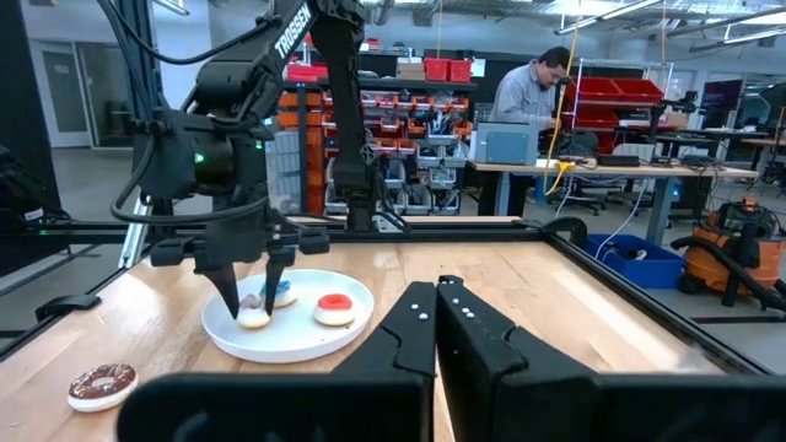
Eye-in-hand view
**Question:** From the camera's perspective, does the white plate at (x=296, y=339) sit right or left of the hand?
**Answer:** left

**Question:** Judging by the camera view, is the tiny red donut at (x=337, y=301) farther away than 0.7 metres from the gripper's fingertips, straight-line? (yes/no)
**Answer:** no

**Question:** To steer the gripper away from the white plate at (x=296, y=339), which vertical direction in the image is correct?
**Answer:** up

